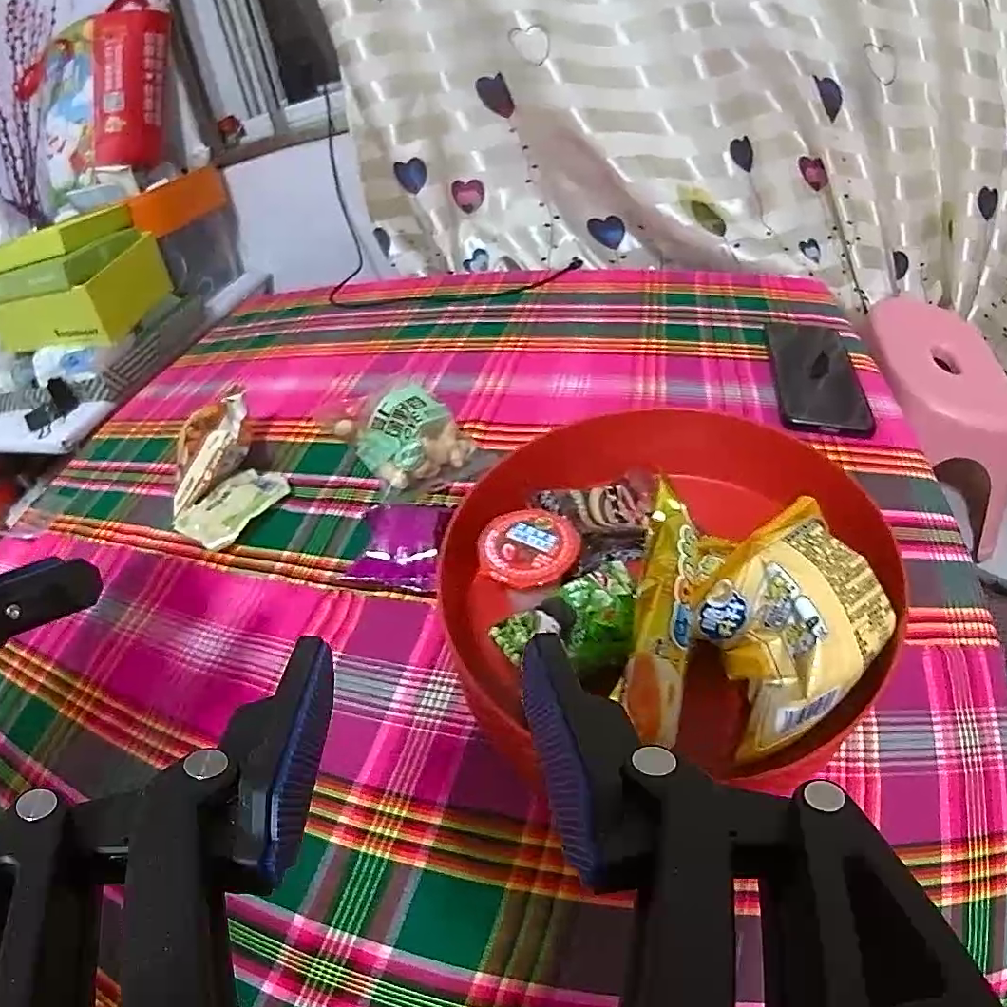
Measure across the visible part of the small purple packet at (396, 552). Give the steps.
Actual size ~ 4.8 cm
Opposite edges: (389, 588), (407, 505)
Apparent size = sqrt((407 - 389)**2 + (588 - 505)**2) = 85 px
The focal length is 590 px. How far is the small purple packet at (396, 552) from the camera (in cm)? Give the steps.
Distance from the camera = focal length * actual size / apparent size = 590 * 4.8 / 85 = 33.3 cm
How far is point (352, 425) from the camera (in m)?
0.391
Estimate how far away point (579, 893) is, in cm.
18.2
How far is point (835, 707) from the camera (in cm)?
17.9
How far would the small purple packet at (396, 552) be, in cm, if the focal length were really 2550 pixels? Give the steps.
Distance from the camera = focal length * actual size / apparent size = 2550 * 4.8 / 85 = 144.0 cm
